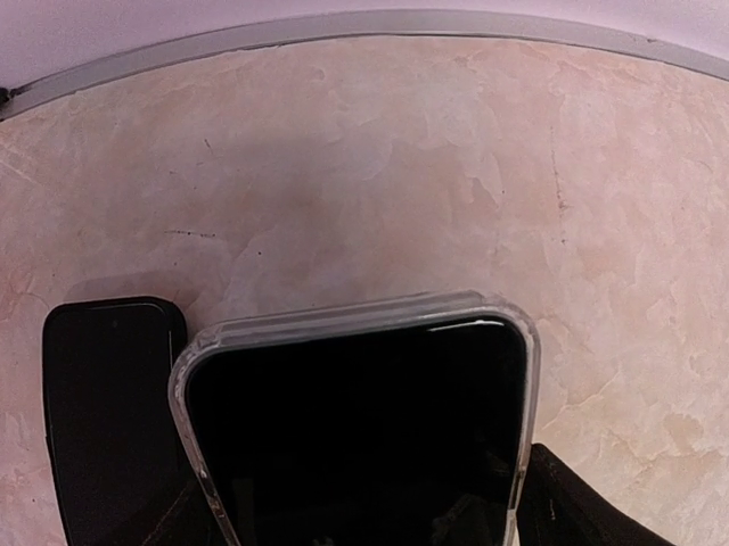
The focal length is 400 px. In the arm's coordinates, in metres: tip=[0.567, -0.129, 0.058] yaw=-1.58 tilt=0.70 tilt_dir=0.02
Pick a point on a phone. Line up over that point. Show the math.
Phone: pixel (109, 352)
Spot straight below the gripper: (370, 472)
Offset right in the image ≈ -0.103 m
Offset up in the image ≈ 0.032 m
Image right, in the arm's axes = (cos(yaw), sin(yaw)) = (cos(-1.58), sin(-1.58)) = (-0.009, -1.000)
Image up, in the arm's axes = (-sin(yaw), cos(yaw)) = (1.000, -0.009)
Move = offset right × image right + offset up × image up = -0.103 × (-0.009, -1.000) + 0.032 × (1.000, -0.009) = (0.033, 0.103) m
New position = tip + move = (0.567, -0.129) + (0.033, 0.103) = (0.600, -0.026) m
Length of the move = √(0.033² + 0.103²) = 0.108 m
Lined up before moving (within 0.02 m)? 0.108 ≥ 0.02, so no
